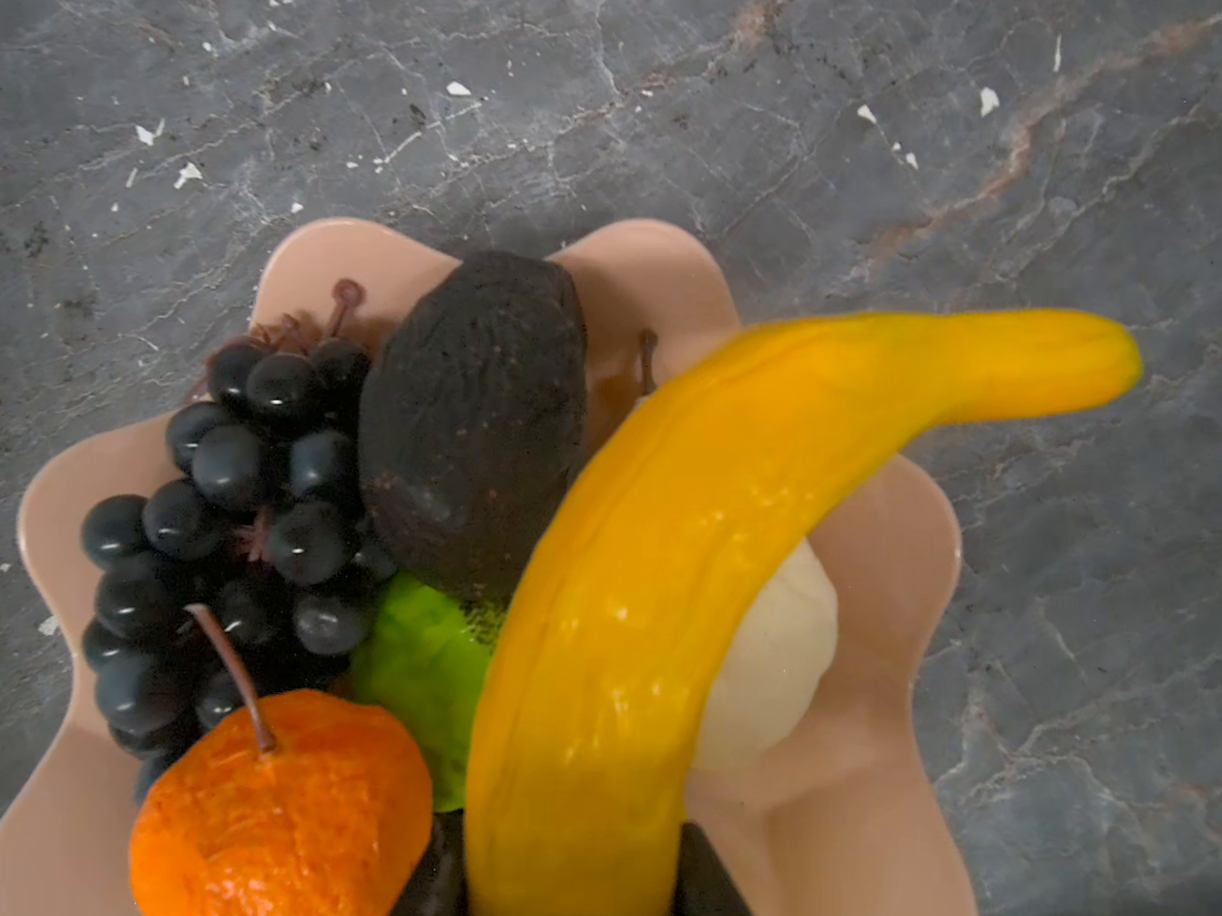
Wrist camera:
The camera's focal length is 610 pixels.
Operator: how wide the dark green fruit at x=476, y=390 is? Use cm. Number only.
Robot: 4.8
Operator: how long is the thing, the dark green fruit at x=476, y=390
Use cm. Number only.
Robot: 8.0
